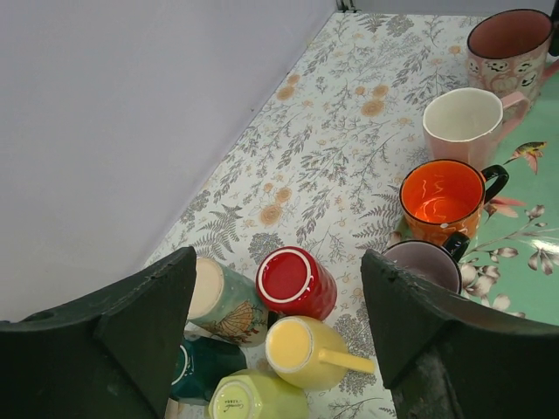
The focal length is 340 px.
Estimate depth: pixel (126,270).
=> 63.5cm
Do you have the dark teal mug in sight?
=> Yes
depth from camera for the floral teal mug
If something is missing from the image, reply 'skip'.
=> 38.4cm
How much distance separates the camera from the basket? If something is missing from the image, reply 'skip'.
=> skip
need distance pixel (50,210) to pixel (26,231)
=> 4.2cm
